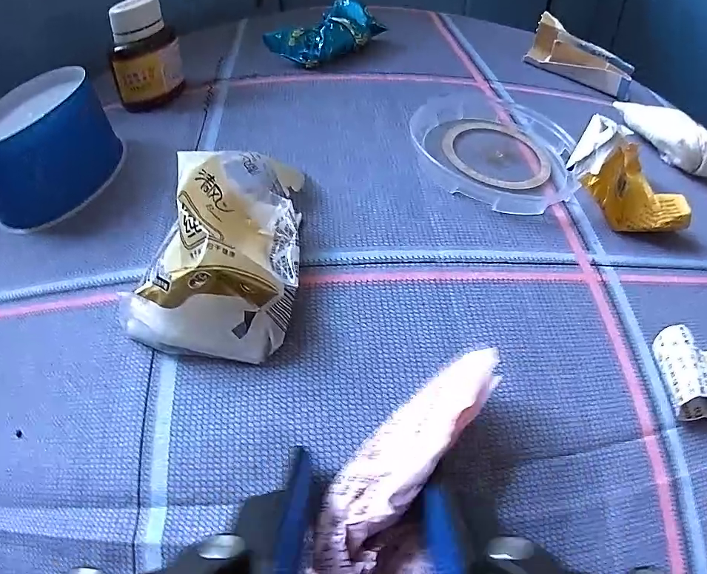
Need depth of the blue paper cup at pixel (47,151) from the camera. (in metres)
Somewhere near 0.168 m.
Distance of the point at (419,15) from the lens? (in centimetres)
Around 35.4 cm.
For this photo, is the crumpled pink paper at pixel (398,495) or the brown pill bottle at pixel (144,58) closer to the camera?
The crumpled pink paper is closer.
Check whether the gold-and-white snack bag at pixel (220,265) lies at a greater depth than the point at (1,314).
No
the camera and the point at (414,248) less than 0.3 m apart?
Yes
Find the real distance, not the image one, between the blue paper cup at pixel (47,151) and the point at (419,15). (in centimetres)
They're about 32.2 cm apart.
